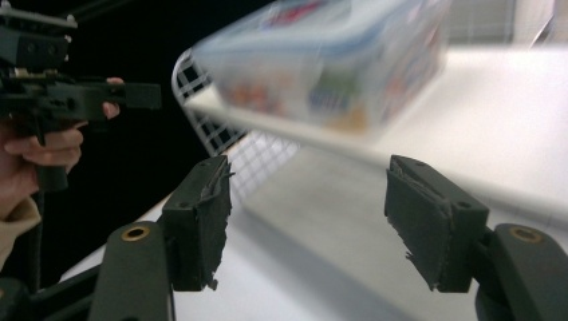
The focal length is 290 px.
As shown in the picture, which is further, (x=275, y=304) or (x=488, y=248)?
(x=275, y=304)

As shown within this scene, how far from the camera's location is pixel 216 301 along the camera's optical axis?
1.238ft

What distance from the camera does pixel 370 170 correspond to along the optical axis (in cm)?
45.5

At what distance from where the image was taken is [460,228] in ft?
0.225

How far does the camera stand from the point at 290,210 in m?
0.450

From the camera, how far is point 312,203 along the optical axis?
0.446 meters

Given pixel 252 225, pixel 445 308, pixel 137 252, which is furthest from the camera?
pixel 252 225

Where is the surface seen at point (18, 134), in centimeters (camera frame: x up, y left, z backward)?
(2.6, 26.5, -28.9)

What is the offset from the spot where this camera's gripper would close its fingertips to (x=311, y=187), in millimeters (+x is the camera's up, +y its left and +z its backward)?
(-38, -36, -359)

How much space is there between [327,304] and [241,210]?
220 mm

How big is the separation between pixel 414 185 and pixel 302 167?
435mm

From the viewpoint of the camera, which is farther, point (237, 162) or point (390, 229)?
point (237, 162)

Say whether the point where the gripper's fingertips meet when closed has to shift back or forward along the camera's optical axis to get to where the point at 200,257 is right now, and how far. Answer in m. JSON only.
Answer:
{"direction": "back", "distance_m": 0.039}

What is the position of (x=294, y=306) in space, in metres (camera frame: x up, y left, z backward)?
(-0.170, -0.012, -0.336)

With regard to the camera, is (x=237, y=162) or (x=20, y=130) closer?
(x=20, y=130)

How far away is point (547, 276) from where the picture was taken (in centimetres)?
5.3

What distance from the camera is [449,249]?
7.0 cm

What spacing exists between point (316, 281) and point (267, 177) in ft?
0.742

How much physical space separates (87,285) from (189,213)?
0.026m

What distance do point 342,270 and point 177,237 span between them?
1.026 feet

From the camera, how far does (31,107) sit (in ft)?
0.741

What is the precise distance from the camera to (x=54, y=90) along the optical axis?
224mm

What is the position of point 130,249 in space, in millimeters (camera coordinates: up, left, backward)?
(-19, 32, -61)

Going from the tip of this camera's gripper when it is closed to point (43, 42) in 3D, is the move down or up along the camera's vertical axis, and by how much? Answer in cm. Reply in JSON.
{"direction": "up", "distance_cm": 11.9}

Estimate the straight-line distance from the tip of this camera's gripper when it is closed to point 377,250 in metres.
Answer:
0.278

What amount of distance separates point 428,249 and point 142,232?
0.239 feet

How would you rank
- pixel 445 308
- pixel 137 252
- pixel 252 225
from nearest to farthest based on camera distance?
pixel 137 252
pixel 445 308
pixel 252 225
